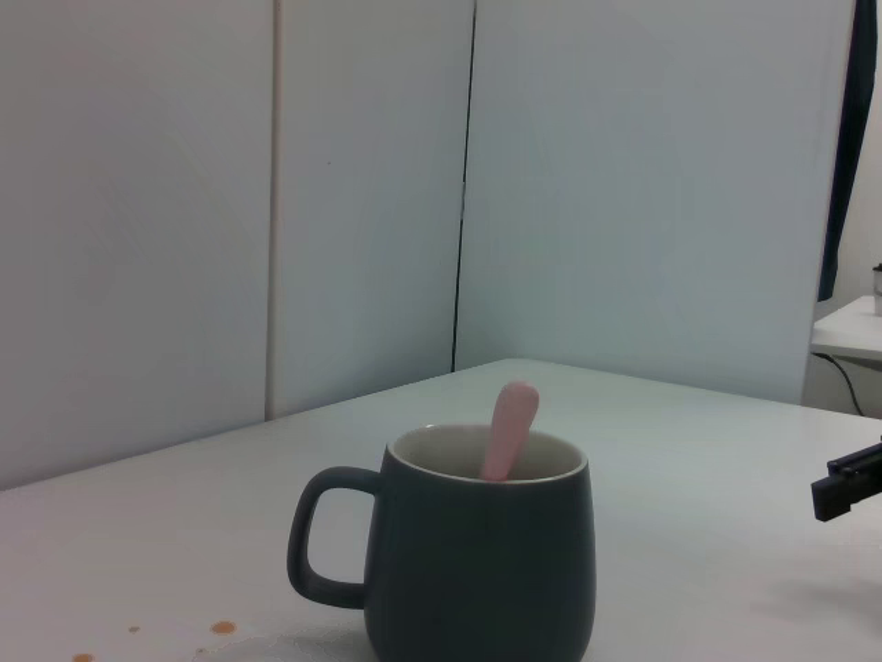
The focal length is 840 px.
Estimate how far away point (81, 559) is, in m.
0.422
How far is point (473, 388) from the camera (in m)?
0.839
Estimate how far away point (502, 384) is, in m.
0.855
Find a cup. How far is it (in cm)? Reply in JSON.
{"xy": [478, 568], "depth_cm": 29.7}
